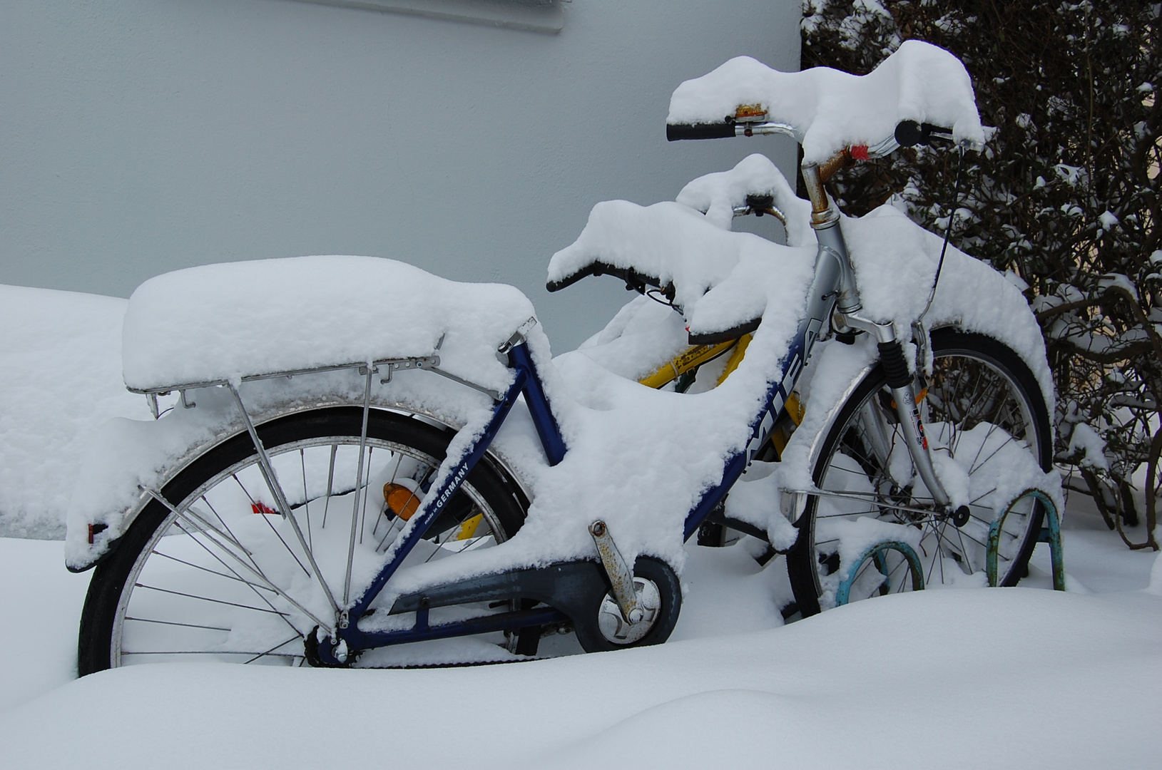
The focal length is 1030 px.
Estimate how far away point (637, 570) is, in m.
1.701
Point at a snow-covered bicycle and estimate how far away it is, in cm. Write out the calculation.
Pixel: (568, 461)
Edges: (66, 545), (1028, 322)
Size in pixels = sqrt((1028 - 66)^2 + (545 - 322)^2) = 988 px
Physical size: about 162.4 cm
Distance = focal length * physical size / size in pixels = 1030 * 162.4 / 988 = 169.3 cm
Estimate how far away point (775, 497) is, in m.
1.879
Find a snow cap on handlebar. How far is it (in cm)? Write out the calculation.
Pixel: (833, 101)
Edges: (670, 106), (973, 94)
Size in pixels = sqrt((973 - 670)^2 + (106 - 94)^2) = 303 px
Physical size: about 51.9 cm
Distance = focal length * physical size / size in pixels = 1030 * 51.9 / 303 = 176.4 cm
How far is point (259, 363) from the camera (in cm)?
147.1
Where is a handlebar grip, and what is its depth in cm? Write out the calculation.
Pixel: (698, 131)
Edges: (666, 131), (733, 130)
Size in pixels = sqrt((733 - 666)^2 + (131 - 130)^2) = 67 px
Physical size: about 12.3 cm
Distance = focal length * physical size / size in pixels = 1030 * 12.3 / 67 = 189.1 cm
